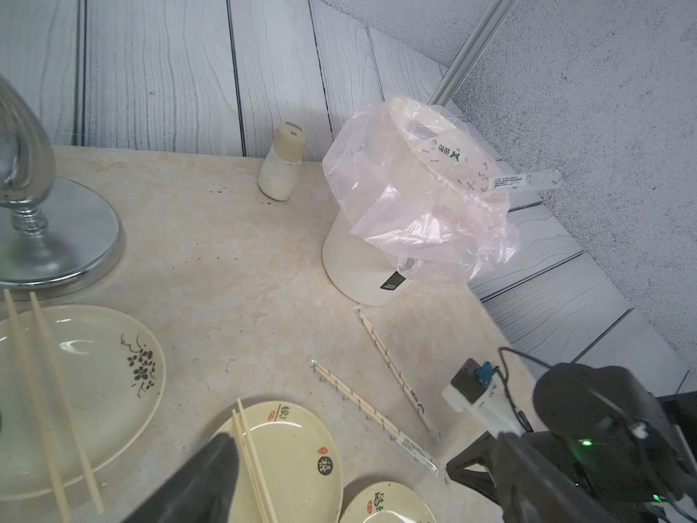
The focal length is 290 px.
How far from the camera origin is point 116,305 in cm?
32.1

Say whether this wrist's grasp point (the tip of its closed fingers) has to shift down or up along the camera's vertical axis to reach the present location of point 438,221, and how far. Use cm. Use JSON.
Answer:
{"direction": "up", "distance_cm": 9.5}

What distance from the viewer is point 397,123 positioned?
1.076 feet

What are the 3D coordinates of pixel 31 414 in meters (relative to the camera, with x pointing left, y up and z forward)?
(0.263, -0.119, 0.244)

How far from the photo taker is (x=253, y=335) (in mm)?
371

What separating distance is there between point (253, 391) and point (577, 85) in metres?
0.733

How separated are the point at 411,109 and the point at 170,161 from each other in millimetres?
368

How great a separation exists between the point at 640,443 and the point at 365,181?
11.40 inches

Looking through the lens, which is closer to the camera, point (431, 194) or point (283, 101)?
point (431, 194)

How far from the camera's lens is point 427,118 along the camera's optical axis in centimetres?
42.6

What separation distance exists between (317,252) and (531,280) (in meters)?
0.488

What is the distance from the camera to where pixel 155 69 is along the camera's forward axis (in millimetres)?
412

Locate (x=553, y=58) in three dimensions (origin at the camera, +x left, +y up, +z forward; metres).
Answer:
(-0.398, 0.366, 0.572)

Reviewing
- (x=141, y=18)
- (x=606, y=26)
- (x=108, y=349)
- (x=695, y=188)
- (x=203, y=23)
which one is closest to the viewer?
(x=108, y=349)

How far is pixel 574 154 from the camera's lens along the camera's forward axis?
1.846ft

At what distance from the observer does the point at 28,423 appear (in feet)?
0.788

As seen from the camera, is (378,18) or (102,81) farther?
(378,18)

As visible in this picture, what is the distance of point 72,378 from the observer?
0.269m

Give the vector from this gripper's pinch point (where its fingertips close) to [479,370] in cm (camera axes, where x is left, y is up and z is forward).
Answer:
(-13.4, -5.2, 20.3)

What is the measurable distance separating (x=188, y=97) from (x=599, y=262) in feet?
2.509

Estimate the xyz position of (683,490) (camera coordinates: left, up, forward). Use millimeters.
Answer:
(-230, -147, 183)

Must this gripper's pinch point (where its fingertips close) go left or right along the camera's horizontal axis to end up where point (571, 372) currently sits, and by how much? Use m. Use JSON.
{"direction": "right", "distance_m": 0.170}

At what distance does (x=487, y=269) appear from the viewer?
1.115 feet

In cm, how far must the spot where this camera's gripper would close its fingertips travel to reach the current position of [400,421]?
34.9

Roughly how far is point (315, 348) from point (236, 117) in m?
0.384

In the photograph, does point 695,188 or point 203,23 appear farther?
point 695,188

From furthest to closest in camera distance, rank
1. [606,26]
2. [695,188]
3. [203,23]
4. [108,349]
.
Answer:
[606,26] > [695,188] > [203,23] > [108,349]
